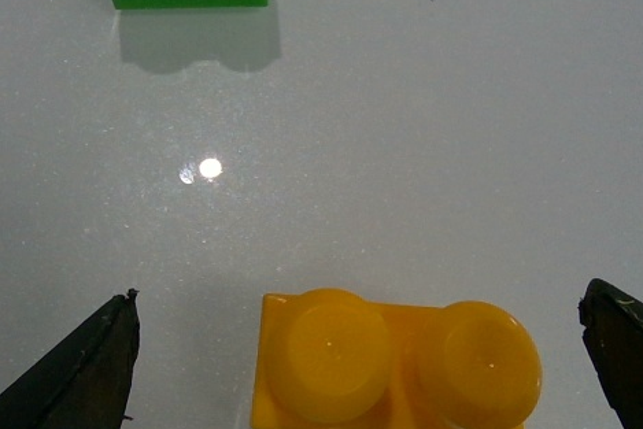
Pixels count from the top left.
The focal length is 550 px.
What's the offset between my fingertips and the block seen at (355, 369), per axis of my own frame? Answer: 0.004 m to the right; 0.023 m down; 0.000 m back
